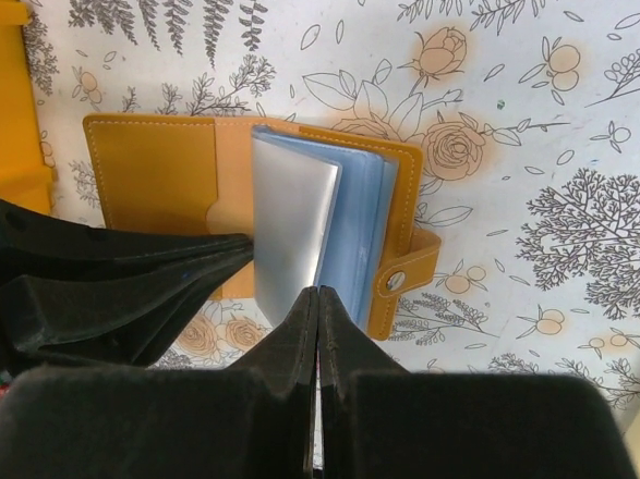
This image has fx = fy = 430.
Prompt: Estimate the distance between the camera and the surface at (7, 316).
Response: 12.2 cm

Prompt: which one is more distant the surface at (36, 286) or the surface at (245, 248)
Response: the surface at (245, 248)

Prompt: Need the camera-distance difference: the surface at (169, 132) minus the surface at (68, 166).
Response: -6.4 cm

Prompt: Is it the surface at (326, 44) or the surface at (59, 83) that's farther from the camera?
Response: the surface at (59, 83)

